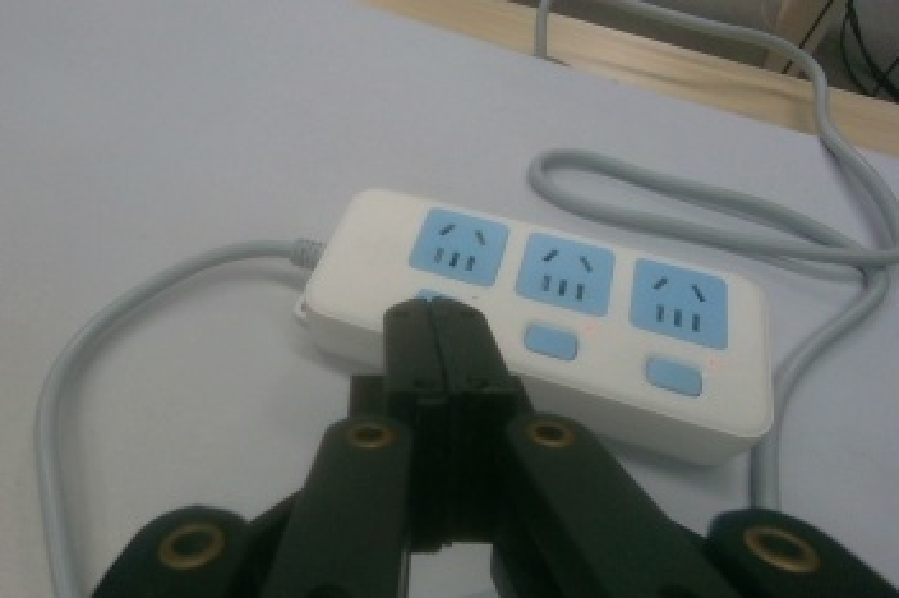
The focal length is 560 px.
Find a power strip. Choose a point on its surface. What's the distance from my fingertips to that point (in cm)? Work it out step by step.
Where the fingertips would meet: at (423, 339), depth: about 11.2 cm
Power strip: at (629, 328), depth: about 19.8 cm
Forward = object depth - fingertip depth = 19.8 - 11.2 = 8.6 cm
Right of the fingertips: about 8.0 cm
Down from the fingertips: about 0.1 cm
Total distance = sqrt(forward^2 + right^2 + down^2) = sqrt(8.6^2 + 8.0^2 + 0.1^2) = 11.7 cm
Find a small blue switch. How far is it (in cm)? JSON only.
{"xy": [672, 376], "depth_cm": 18.7}
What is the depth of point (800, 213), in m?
0.27
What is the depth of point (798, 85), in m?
0.37
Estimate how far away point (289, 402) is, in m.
0.21
